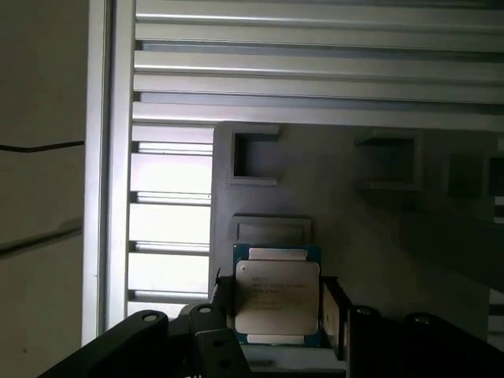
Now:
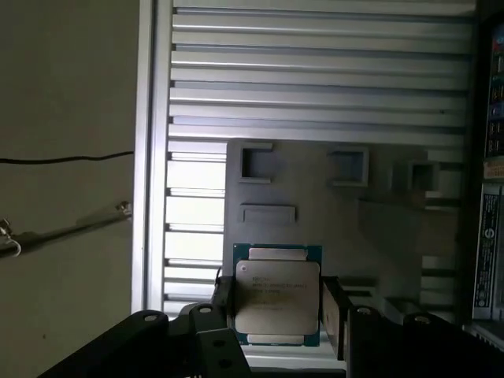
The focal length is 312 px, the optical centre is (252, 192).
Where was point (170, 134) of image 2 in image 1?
[135, 116]
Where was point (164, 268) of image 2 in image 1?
[128, 302]
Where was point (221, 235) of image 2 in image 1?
[206, 257]
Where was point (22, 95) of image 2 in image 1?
[3, 88]
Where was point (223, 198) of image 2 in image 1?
[209, 205]
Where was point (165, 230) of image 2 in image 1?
[129, 250]
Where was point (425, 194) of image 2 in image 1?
[494, 200]
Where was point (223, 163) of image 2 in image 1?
[208, 157]
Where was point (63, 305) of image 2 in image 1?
[47, 316]
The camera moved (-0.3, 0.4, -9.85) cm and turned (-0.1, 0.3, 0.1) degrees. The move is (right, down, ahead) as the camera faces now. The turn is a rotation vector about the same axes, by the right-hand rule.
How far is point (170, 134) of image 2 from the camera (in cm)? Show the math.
In image 1: (135, 116)
Lens distortion: small
With the camera's turn undone = (135, 116) rotated by (0.1, -0.3, -0.1) degrees = (133, 115)
Disparity in x = 133 - 170 = -37 px
Pixels from centre = 133 - 252 = -119 px
Depth = (focal length * move right - pixels from centre * move ahead) / disparity = (312 * (-0.3) - (-119) * (-9.85)) / (-37) = (-93.6 - 1172.15) / (-37) = -1265.75 / (-37) = 34.2 cm
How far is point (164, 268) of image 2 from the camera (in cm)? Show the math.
In image 1: (128, 302)
Lens distortion: small
With the camera's turn undone = (128, 302) rotated by (0.1, -0.3, -0.1) degrees = (126, 302)
Disparity in x = 126 - 164 = -38 px
Pixels from centre = 126 - 252 = -126 px
Depth = (focal length * move right - pixels from centre * move ahead) / disparity = (312 * (-0.3) - (-126) * (-9.85)) / (-38) = (-93.6 - 1241.1) / (-38) = -1334.7 / (-38) = 35.1 cm
